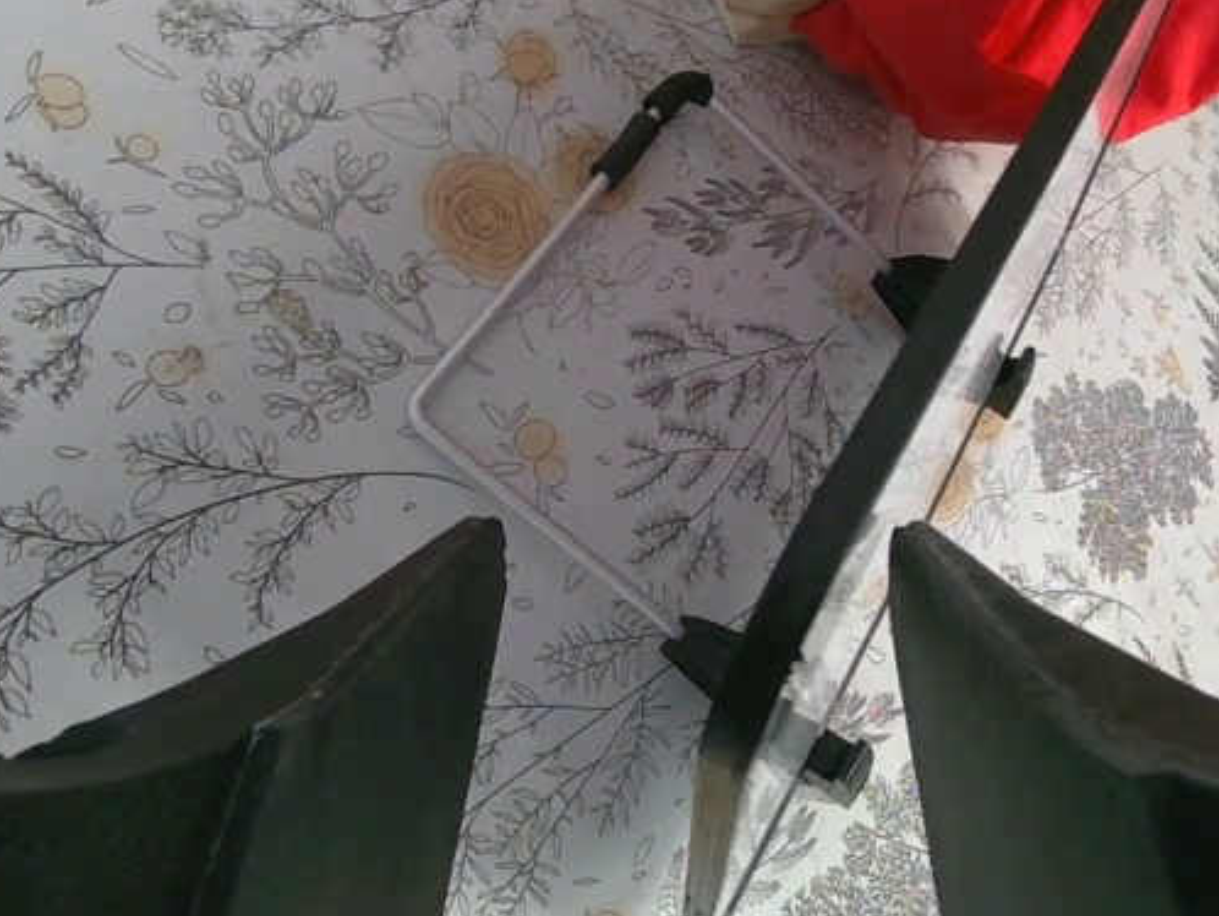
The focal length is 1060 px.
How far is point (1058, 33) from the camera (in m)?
0.390
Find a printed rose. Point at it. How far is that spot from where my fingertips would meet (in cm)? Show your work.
Where the fingertips would meet: pixel (694, 536), depth ≈ 14.9 cm
Printed rose: pixel (483, 204), depth ≈ 29.9 cm
Forward = object depth - fingertip depth = 29.9 - 14.9 = 15.0 cm
Right of the fingertips ≈ -6.3 cm
Down from the fingertips ≈ -7.4 cm
Straight-line distance = √(forward² + right² + down²) = √(15.0² + (-6.3)² + (-7.4)²) = 17.9 cm
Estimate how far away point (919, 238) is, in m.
0.405
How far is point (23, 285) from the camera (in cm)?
22.8
